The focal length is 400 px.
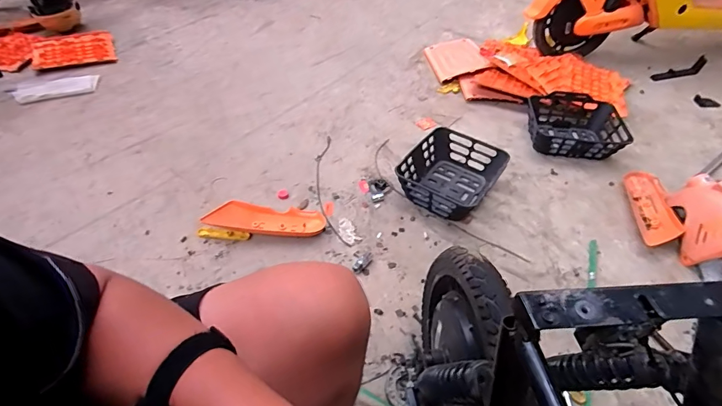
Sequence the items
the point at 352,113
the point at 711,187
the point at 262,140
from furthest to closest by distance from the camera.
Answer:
the point at 352,113, the point at 262,140, the point at 711,187

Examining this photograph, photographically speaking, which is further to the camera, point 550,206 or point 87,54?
point 87,54

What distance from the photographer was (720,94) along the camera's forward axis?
206.7 centimetres

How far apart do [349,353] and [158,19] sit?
2596 millimetres

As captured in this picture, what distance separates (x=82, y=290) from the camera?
12.71 inches

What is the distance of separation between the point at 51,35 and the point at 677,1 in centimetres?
319.8

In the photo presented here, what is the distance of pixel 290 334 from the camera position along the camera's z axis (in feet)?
1.28

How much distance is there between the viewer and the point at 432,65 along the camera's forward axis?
2104 mm

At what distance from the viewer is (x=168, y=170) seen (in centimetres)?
146.1

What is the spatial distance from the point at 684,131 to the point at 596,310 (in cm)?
193.0

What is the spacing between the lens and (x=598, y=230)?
132.0 centimetres

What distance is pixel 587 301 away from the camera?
332mm

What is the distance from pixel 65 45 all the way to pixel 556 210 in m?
2.36

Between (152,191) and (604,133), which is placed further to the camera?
(604,133)

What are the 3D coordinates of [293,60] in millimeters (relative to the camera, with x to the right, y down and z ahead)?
(-367, -772, 2198)

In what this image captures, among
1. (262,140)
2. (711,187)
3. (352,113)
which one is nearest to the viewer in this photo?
(711,187)

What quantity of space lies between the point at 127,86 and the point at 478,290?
185.7 centimetres

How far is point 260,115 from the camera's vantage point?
1740mm

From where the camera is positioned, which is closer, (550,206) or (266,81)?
(550,206)

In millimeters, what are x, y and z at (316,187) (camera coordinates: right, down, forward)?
(-156, -55, 1407)

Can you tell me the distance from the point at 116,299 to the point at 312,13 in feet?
8.65

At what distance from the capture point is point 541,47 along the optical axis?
2180 mm

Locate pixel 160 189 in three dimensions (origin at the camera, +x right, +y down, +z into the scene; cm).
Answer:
(-68.9, -4.6, 139.0)
